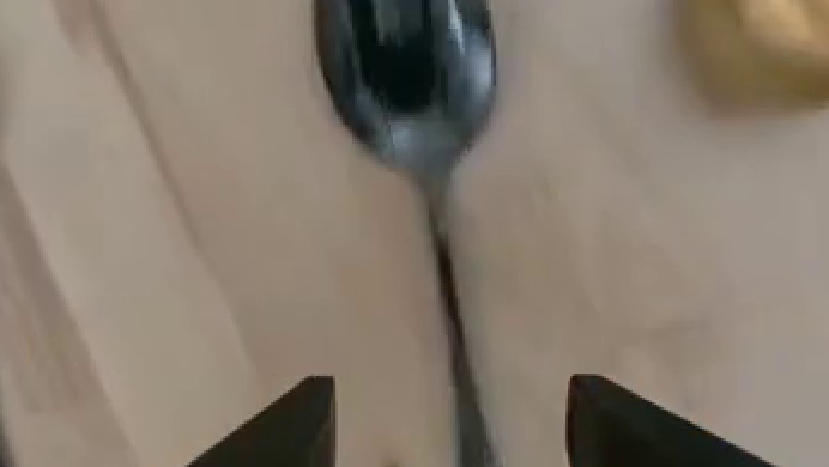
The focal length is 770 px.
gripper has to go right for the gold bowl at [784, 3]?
Yes.
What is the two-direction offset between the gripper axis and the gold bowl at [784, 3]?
To line the gripper up with the gold bowl at [784, 3] in its own frame, it should move 7.7 cm right and 5.2 cm up.
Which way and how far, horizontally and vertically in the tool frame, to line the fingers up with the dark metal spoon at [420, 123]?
The gripper should go 0.1 cm right and 2.2 cm up.
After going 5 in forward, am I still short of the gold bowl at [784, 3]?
No.
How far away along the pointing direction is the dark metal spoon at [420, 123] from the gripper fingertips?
It's 9.9 cm.
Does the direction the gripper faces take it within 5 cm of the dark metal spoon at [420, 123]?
Yes.
